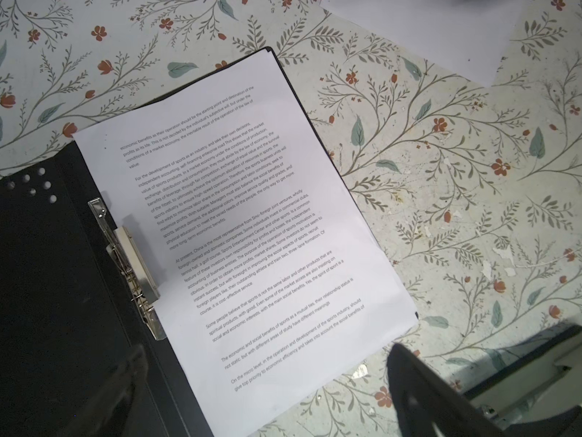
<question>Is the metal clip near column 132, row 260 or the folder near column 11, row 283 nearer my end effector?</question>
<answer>In the comparison of the metal clip near column 132, row 260 and the folder near column 11, row 283, the gripper's nearest is the metal clip.</answer>
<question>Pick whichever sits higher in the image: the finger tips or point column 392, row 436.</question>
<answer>The finger tips are higher in the image.</answer>
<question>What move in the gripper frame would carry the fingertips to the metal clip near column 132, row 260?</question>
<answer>The TCP reaches the metal clip near column 132, row 260 after a tool-frame translation of 0.114 m left, 0.039 m down and 0.115 m forward.</answer>
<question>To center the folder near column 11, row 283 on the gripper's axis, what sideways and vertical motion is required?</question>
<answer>The sideways and vertical offset from the gripper's axis to the folder near column 11, row 283 is 0.241 m left and 0.069 m down.</answer>
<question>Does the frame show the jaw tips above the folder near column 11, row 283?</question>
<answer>No.</answer>
